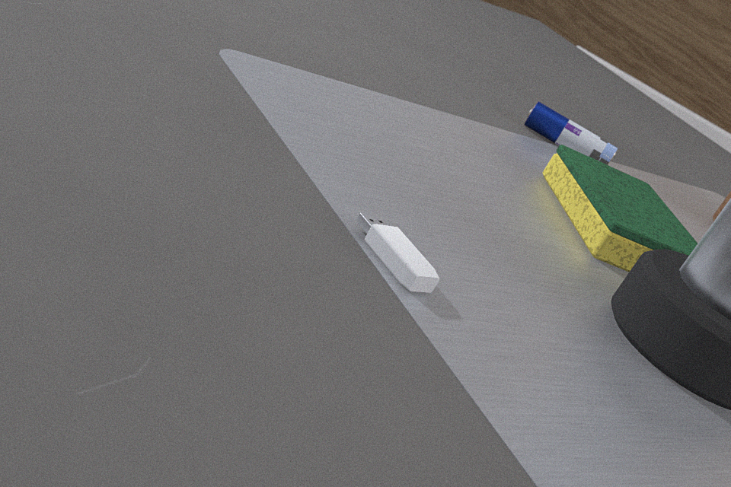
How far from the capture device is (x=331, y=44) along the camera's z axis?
0.68 metres

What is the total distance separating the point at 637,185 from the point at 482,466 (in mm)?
371

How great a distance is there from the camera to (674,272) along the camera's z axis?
47.5 centimetres

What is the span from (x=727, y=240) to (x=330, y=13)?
408mm

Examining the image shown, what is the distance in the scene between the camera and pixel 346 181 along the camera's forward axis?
0.47 m

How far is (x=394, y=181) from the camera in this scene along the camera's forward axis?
505 millimetres

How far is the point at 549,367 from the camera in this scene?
0.40 meters

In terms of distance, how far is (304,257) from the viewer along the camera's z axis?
0.39m

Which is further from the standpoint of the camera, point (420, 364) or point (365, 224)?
point (365, 224)

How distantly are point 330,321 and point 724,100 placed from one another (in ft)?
11.13

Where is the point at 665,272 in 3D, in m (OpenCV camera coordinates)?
(0.145, 0.014, 0.468)

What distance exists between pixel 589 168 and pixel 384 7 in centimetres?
33.2

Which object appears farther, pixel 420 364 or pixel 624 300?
pixel 624 300

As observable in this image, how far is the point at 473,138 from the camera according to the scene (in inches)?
25.37

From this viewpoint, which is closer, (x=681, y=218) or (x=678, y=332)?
(x=678, y=332)

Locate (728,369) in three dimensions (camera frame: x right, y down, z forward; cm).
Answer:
(16.6, 5.8, 44.0)

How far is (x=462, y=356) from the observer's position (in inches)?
14.77
